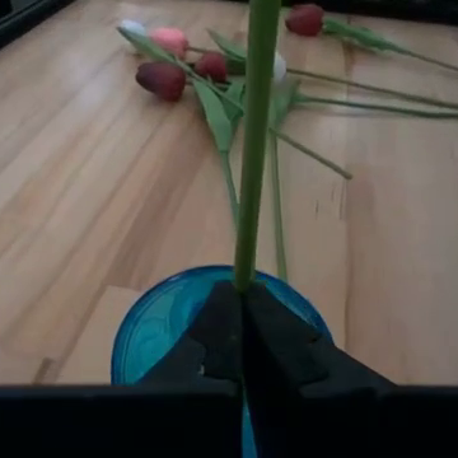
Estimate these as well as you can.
**Question:** How wide does the dark red tulip @ (160,76) measure?
**Answer:** I'd put it at 3.0 cm.

**Question:** If you measured straight from the green stem @ (438,115) to the dark red tulip @ (160,76) with a ruler, what would you get?
**Answer:** About 26.5 cm, straight-line.

**Question:** What is the real-world size of the dark red tulip @ (160,76) at its longest?
**Answer:** It's about 4.6 cm long.

